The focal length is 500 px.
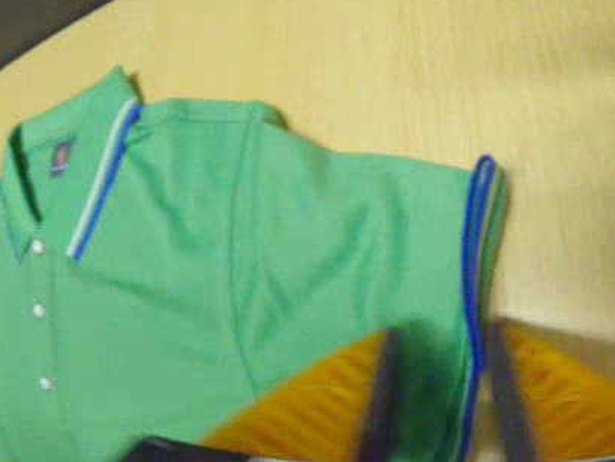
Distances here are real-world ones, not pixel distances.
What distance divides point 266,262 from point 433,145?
8.3 centimetres

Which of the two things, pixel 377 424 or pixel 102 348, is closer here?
pixel 377 424

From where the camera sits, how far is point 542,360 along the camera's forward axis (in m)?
0.116

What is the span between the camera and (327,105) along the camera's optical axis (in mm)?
195

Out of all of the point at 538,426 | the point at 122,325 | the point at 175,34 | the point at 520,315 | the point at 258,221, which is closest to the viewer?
the point at 538,426

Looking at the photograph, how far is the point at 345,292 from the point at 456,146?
7.1 centimetres

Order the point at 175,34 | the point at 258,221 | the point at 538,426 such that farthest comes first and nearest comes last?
the point at 175,34 → the point at 258,221 → the point at 538,426

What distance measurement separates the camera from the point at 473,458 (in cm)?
13.8

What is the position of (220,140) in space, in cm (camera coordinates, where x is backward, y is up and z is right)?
(-21.8, 4.5, -4.0)

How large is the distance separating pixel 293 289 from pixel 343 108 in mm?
83

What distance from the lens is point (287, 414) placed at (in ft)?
0.352

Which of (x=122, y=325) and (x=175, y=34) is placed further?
(x=175, y=34)

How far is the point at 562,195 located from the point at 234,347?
0.138 m

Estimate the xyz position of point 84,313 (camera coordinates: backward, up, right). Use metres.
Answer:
(-0.245, -0.057, -0.124)

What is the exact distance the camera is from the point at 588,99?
0.137 metres

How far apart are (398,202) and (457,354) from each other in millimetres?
63

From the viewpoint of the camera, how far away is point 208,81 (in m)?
0.241

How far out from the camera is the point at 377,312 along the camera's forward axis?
165 mm

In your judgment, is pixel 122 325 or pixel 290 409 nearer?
pixel 290 409

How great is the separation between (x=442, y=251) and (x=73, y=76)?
324 millimetres

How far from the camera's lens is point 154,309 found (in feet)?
0.705

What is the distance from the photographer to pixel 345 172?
0.183m

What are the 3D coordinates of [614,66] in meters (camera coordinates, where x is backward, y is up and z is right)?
(-0.133, 0.061, 0.104)
